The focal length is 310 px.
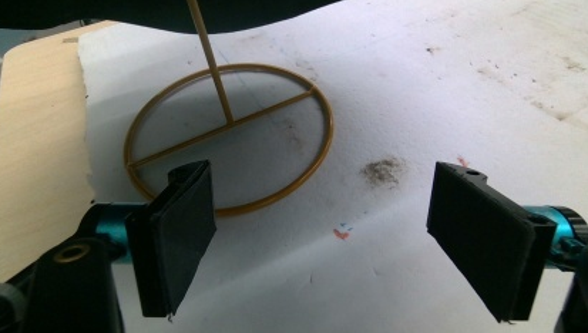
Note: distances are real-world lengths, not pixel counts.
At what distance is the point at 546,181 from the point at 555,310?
0.274 feet

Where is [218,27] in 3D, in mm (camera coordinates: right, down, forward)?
(-53, -98, 216)

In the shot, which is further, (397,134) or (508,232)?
(397,134)

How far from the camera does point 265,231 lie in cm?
18.9

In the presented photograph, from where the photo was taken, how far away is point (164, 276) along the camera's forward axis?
0.230 ft

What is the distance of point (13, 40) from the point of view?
1718 millimetres

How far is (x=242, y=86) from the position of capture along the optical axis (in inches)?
11.12

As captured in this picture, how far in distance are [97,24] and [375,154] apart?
15.52 inches

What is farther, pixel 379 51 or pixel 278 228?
pixel 379 51

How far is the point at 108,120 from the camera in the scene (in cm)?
26.5

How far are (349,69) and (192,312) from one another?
9.27 inches

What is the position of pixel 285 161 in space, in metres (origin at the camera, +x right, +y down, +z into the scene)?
(-0.006, -0.004, 0.223)

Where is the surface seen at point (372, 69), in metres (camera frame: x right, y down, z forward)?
(0.073, -0.091, 0.287)

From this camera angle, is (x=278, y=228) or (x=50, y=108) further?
(x=50, y=108)

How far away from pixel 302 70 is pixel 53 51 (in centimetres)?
32.4

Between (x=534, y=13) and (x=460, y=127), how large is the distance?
21.4 centimetres

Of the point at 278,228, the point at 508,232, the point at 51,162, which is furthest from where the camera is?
the point at 51,162

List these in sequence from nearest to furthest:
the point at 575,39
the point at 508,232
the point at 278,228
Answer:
the point at 508,232, the point at 278,228, the point at 575,39

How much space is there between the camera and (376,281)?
16.6cm

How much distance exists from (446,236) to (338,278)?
0.086m

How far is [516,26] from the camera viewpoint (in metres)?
0.317

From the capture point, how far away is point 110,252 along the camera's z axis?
73 mm

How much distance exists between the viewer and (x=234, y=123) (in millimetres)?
248
